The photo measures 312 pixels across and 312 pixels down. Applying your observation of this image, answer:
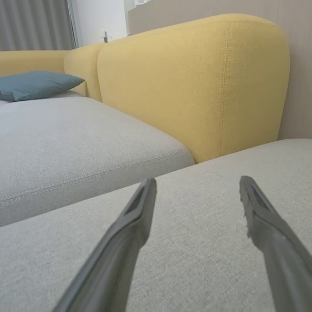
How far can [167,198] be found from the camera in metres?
0.290

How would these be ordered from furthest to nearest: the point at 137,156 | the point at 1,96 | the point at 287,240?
1. the point at 1,96
2. the point at 137,156
3. the point at 287,240

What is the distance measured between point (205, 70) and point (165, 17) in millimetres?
797

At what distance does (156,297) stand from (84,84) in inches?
68.30

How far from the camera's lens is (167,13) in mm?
1128

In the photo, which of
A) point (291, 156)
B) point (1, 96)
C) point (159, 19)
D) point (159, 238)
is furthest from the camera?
point (1, 96)

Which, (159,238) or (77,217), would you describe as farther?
(77,217)

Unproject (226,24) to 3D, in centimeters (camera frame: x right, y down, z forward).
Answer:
(17.1, -32.3, 50.4)

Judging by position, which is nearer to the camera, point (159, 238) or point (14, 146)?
point (159, 238)

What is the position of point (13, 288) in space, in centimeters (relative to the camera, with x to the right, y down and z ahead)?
(-11.8, 11.1, 19.0)

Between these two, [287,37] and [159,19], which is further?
[159,19]

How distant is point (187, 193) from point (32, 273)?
0.189m

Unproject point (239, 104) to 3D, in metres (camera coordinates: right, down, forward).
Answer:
(0.222, -0.138, 0.540)

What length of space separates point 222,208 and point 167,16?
1.188 meters

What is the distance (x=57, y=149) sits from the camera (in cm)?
54.9

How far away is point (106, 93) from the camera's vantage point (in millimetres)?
1364

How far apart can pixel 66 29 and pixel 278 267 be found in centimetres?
382.3

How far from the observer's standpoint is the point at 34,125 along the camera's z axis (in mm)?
750

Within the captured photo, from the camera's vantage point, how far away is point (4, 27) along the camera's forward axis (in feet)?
9.582

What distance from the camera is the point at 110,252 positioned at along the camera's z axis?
0.069 m

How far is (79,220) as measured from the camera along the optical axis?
0.901ft

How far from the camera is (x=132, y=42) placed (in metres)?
0.966

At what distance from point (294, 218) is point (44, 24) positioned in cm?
374.6
